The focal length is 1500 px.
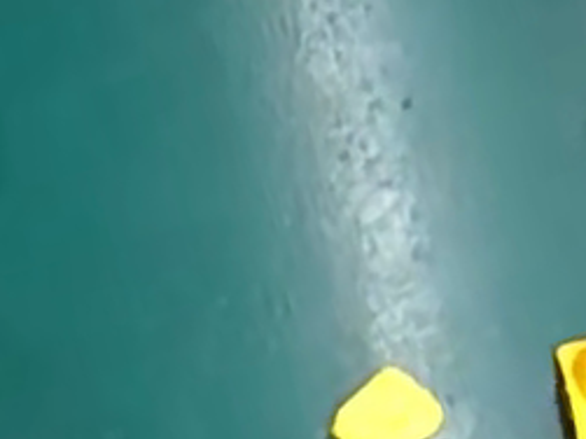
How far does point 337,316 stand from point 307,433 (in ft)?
0.07

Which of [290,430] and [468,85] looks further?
[468,85]

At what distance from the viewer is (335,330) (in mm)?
272

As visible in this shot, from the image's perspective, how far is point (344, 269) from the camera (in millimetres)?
277

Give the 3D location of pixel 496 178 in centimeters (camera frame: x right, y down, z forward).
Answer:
(3.9, -0.8, 28.8)

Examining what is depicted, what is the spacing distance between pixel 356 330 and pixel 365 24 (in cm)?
6.3

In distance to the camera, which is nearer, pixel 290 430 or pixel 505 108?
pixel 290 430

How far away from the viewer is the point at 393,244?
0.28 metres

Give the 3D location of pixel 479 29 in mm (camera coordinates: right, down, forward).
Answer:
(37, -38, 299)

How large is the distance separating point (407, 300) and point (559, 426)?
0.116 feet

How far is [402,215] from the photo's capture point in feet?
0.93

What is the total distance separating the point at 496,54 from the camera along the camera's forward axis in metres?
0.30

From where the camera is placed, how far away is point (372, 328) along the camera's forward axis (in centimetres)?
27.3

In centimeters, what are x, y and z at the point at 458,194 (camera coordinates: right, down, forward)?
(3.1, -0.5, 28.6)

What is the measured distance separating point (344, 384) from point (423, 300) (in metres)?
0.02

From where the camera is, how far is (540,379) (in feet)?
0.90

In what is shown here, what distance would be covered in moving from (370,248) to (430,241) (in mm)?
12

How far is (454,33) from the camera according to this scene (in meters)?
0.30

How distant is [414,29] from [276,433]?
3.42 inches

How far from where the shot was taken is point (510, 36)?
0.30 meters
